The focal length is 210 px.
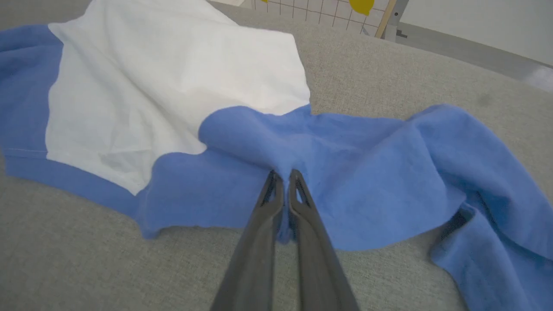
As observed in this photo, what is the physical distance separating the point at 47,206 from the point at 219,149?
0.14 metres

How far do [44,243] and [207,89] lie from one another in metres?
0.16

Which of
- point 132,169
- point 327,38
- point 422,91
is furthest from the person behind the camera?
point 327,38

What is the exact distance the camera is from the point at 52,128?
0.17 m

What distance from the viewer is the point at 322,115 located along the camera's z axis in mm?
186

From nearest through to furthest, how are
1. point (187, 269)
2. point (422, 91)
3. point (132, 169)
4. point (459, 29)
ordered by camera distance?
point (187, 269) < point (132, 169) < point (422, 91) < point (459, 29)

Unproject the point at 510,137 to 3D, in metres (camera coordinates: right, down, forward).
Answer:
(0.230, -0.018, 0.198)

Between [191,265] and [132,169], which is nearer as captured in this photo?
[191,265]

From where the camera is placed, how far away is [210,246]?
0.465 ft

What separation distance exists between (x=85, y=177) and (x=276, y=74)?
169 millimetres

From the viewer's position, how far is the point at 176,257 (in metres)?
0.14

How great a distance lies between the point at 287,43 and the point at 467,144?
0.522 feet

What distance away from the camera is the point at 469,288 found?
0.422ft

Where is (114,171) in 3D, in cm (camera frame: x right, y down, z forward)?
(-12.3, 1.2, 15.9)

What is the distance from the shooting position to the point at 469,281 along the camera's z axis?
5.09 inches

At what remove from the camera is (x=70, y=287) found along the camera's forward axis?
5.16 inches

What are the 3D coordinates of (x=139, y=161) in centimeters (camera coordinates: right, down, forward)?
(-10.2, 0.4, 15.6)

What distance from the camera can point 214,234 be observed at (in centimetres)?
14.5

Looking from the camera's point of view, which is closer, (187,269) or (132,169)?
(187,269)

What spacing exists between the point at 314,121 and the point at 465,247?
0.14 m

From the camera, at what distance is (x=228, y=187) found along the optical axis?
0.13 m

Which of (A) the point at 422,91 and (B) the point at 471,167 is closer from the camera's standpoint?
(B) the point at 471,167

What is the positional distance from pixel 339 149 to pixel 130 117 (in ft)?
0.54
